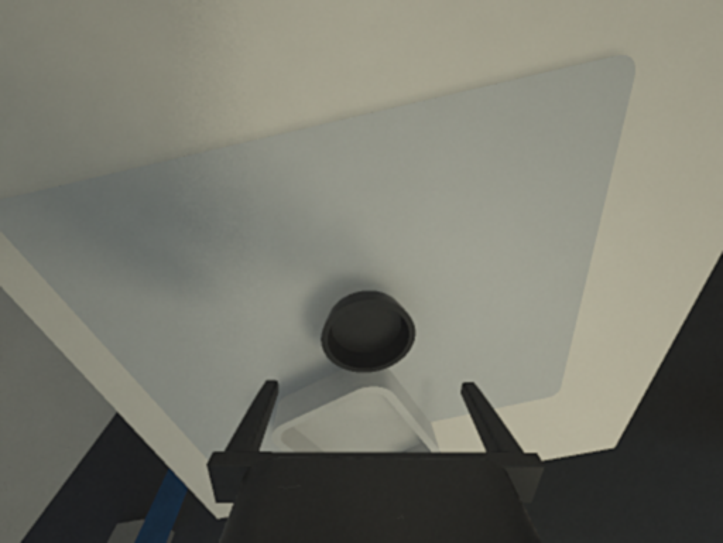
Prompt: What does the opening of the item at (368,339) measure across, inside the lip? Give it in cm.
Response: 6.1

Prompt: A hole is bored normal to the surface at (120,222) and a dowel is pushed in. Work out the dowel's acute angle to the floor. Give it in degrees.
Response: 90

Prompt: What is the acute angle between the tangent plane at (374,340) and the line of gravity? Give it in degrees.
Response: 90

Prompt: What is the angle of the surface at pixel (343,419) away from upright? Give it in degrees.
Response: 90

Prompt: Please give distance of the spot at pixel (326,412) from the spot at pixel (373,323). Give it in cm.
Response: 10.7

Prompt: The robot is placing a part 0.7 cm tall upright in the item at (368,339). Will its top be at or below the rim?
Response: yes

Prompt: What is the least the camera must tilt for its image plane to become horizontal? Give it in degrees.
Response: 29

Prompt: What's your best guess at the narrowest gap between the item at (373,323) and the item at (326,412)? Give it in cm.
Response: 0.6

